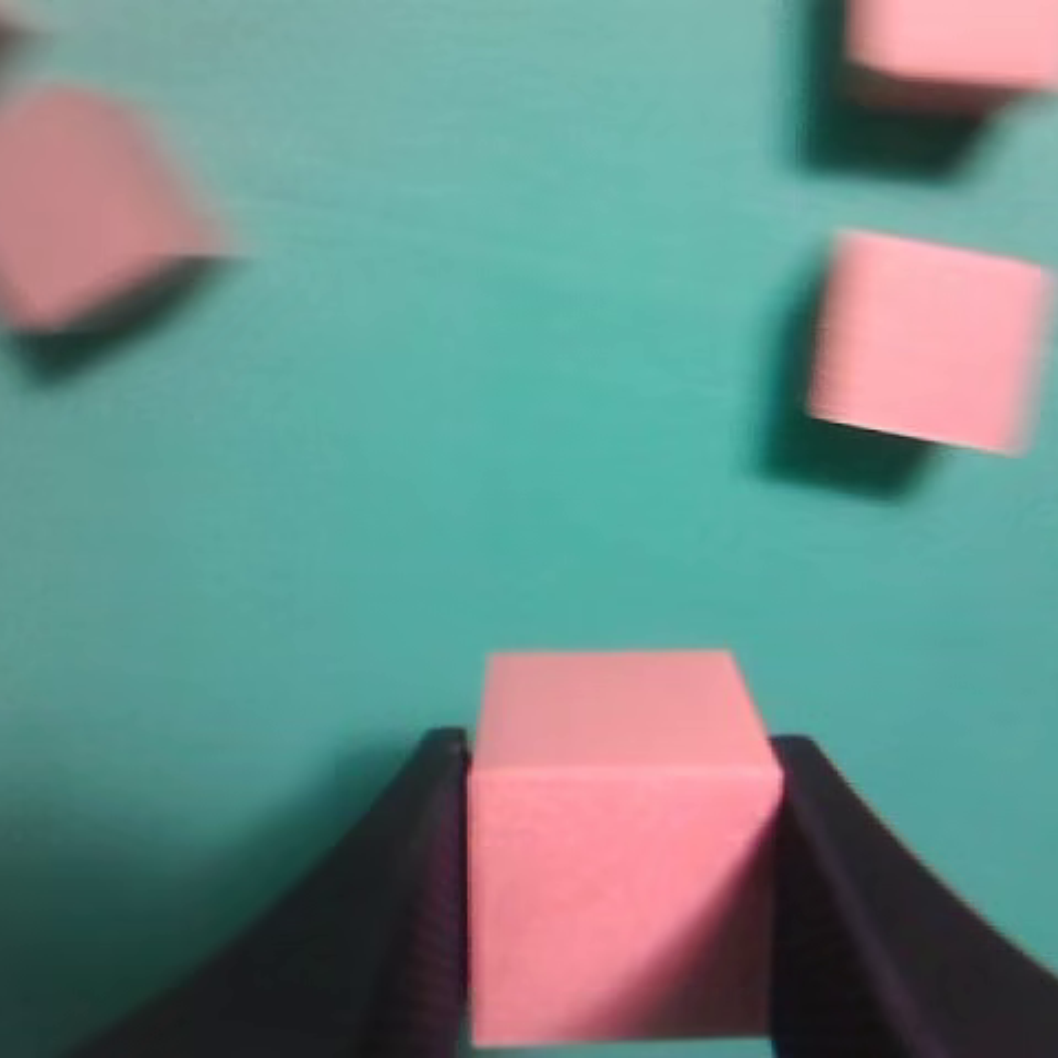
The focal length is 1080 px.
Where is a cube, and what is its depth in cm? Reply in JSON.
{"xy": [618, 849], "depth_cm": 10.3}
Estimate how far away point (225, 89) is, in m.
0.192
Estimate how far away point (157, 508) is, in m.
0.209
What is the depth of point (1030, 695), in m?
0.210
